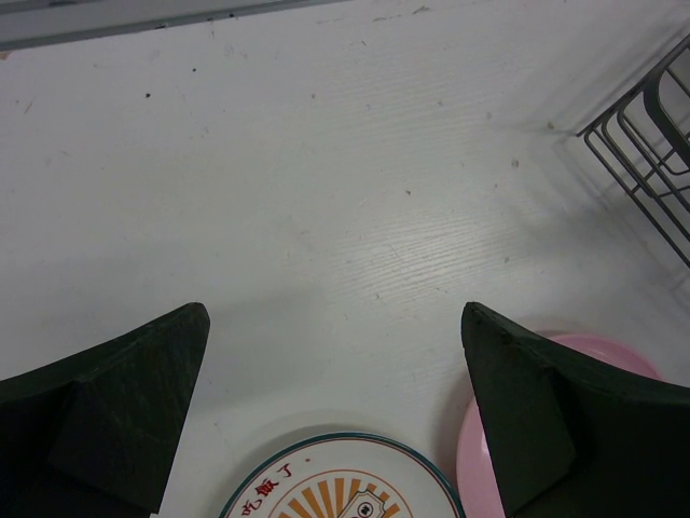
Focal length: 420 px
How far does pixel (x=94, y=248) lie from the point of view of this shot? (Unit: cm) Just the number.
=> 31.0
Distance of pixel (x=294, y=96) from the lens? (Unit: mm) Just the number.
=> 333
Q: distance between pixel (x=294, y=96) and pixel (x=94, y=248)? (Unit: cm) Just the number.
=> 19.1
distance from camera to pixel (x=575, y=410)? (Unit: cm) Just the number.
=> 7.6
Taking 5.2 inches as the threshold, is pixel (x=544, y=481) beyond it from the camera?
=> No
